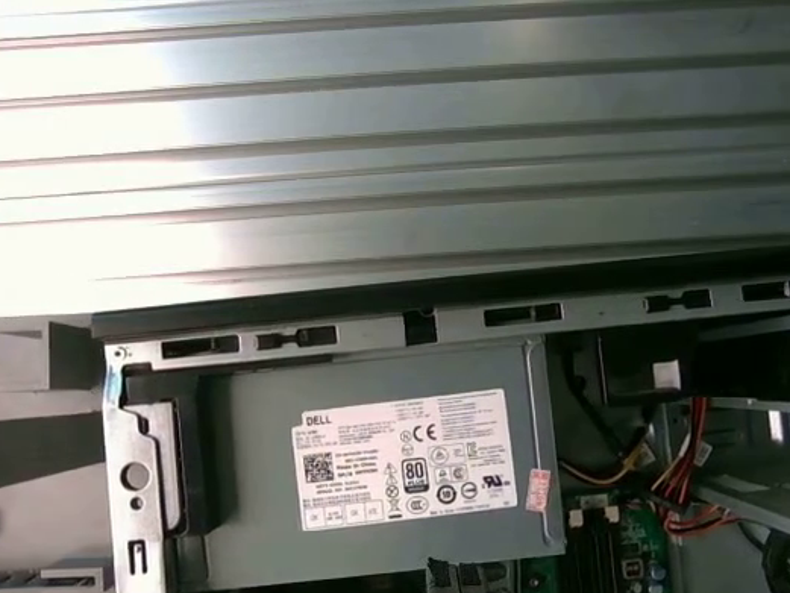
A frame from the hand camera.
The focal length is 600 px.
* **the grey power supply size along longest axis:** 12.0 cm
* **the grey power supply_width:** 7.6 cm
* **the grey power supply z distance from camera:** 21.5 cm
